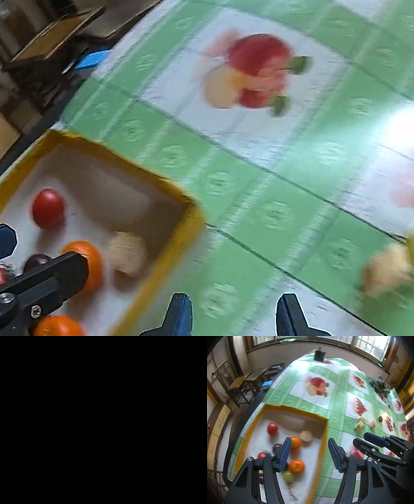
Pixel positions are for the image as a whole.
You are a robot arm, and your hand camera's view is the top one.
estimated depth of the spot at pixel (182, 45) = 12.3 inches.
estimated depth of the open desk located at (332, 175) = 8.9 inches.
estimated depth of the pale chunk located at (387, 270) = 5.8 inches.
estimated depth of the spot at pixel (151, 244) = 8.8 inches.
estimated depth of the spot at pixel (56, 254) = 9.4 inches.
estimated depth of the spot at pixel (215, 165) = 10.1 inches.
